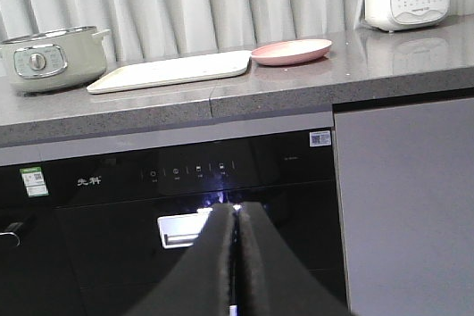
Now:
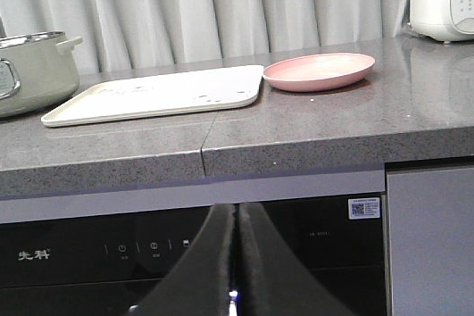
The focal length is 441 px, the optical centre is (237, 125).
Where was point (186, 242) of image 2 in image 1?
[198, 167]
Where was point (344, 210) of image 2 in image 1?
[306, 140]
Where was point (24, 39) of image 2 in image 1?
[64, 32]
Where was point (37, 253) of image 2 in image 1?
[91, 179]
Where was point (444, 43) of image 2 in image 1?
[389, 32]
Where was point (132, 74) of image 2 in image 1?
[145, 61]
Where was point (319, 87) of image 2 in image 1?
[291, 61]
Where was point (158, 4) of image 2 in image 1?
[165, 5]
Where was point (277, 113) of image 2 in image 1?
[261, 78]
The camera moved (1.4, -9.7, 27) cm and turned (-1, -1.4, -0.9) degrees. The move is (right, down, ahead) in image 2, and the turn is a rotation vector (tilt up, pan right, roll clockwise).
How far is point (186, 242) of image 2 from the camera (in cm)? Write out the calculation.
Same point in image 1: (198, 167)
Lens distortion: small
With the camera's turn undone = (198, 167) rotated by (1, 1.4, 0.9) degrees = (208, 159)
Shift in y = 159 - 242 = -83 px
Pixels from centre = 159 - 125 = 34 px
Depth = (focal length * move down - pixels from centre * move ahead) / shift = (441 * (-9.7) - 34 * 27) / (-83) = (-4277.7 - 918) / (-83) = -5195.7 / (-83) = 62.6 cm
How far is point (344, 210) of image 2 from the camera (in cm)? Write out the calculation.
Same point in image 1: (306, 140)
Lens distortion: small
With the camera's turn undone = (306, 140) rotated by (1, 1.4, 0.9) degrees = (317, 134)
Shift in y = 134 - 210 = -76 px
Pixels from centre = 134 - 125 = 9 px
Depth = (focal length * move down - pixels from centre * move ahead) / shift = (441 * (-9.7) - 9 * 27) / (-76) = (-4277.7 - 243) / (-76) = -4520.7 / (-76) = 59.5 cm
